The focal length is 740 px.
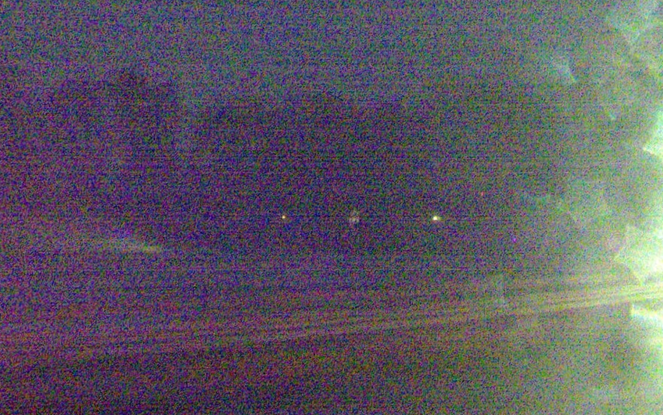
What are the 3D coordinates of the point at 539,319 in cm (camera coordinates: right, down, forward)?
(310, 159, 1074)

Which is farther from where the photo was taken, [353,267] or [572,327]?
[353,267]

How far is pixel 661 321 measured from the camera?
12.3 metres

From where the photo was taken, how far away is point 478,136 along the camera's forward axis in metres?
20.0

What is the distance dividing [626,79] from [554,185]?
3145cm

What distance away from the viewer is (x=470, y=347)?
31.7ft

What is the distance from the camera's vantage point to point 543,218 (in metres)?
20.3

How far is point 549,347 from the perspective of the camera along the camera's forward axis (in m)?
10.5

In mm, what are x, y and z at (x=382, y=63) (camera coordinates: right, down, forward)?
(141, -369, 1988)

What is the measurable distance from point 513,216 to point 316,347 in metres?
12.2

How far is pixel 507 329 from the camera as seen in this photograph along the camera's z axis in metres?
10.3

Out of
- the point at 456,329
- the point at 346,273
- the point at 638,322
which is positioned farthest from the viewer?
the point at 346,273

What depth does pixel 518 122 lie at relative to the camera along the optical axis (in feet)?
63.7

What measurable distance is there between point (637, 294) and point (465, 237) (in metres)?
7.14

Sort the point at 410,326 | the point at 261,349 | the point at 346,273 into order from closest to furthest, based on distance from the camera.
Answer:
1. the point at 261,349
2. the point at 410,326
3. the point at 346,273

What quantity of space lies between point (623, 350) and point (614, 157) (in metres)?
46.5

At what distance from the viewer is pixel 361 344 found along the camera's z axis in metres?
8.93

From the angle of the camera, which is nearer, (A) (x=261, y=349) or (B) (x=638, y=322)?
(A) (x=261, y=349)

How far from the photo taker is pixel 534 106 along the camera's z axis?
21.2 metres

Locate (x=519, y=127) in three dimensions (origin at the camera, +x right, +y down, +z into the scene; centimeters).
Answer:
(503, -205, 1943)

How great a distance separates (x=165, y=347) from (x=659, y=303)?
29.9 ft

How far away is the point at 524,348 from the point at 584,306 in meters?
2.56

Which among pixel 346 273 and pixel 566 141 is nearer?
pixel 566 141
